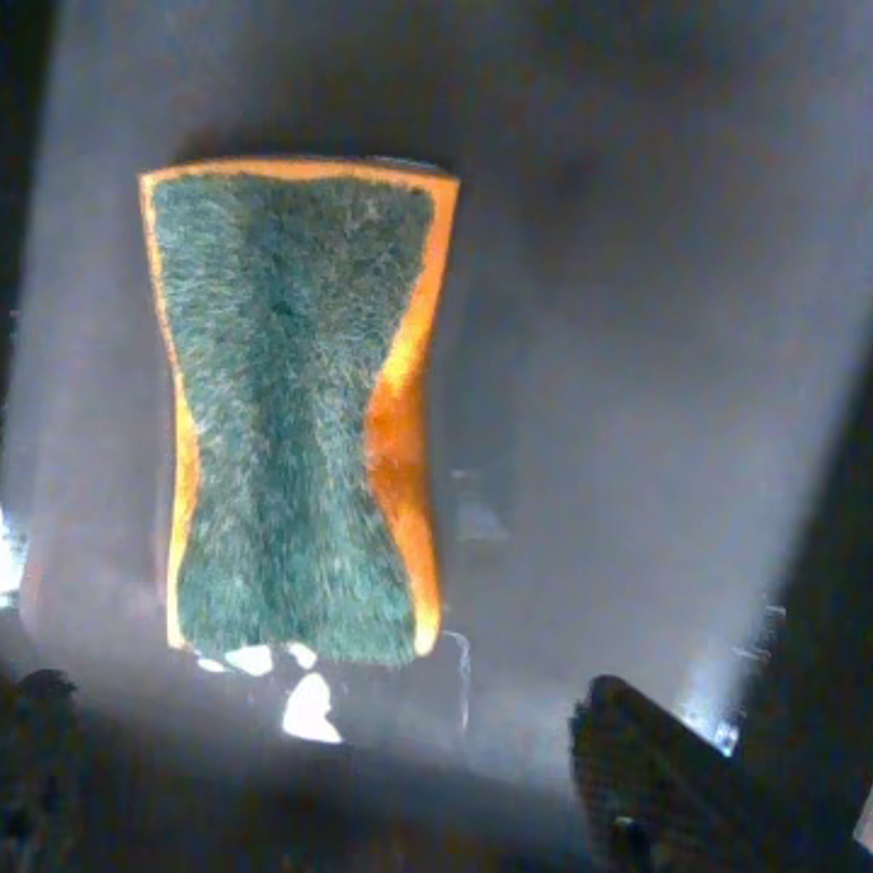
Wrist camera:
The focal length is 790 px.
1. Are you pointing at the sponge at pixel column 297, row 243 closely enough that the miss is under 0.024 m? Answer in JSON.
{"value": false}
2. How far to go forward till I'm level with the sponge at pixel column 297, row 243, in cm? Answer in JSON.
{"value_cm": 6.1}
